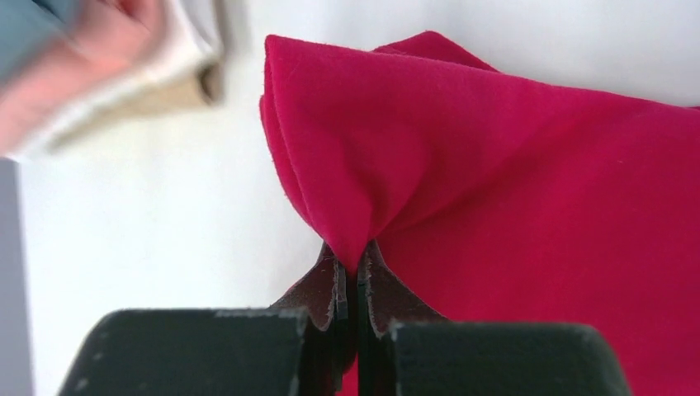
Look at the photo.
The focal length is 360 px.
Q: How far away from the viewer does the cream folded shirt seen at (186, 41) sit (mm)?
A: 208 mm
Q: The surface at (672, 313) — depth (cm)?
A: 15.0 cm
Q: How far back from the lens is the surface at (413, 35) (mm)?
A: 192 mm
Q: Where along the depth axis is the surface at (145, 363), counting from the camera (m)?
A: 0.031 m
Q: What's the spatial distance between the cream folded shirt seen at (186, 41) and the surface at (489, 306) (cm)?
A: 22.3 cm
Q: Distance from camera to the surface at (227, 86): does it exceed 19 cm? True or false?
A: true
